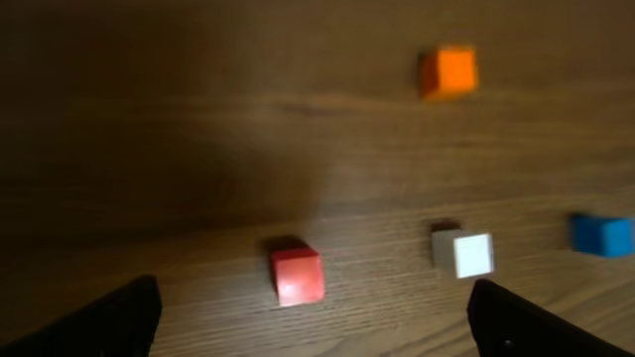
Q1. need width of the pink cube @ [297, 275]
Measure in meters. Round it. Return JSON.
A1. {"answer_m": 0.03}

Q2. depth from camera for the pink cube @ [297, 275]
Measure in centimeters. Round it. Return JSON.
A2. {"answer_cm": 18}

